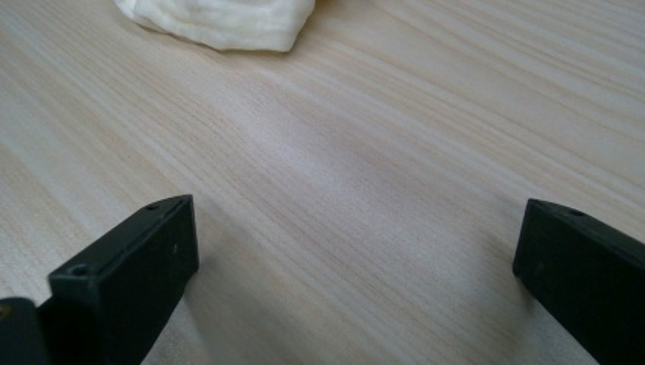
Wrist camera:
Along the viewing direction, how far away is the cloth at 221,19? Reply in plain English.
The camera sees the cloth at 221,19 at a depth of 13.5 centimetres.

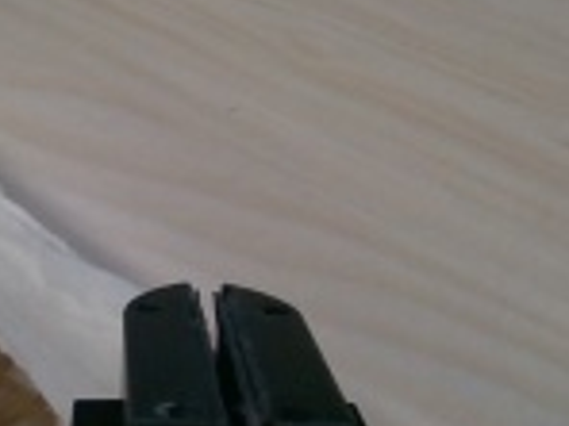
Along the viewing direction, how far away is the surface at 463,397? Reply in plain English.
The camera sees the surface at 463,397 at a depth of 18.7 centimetres.

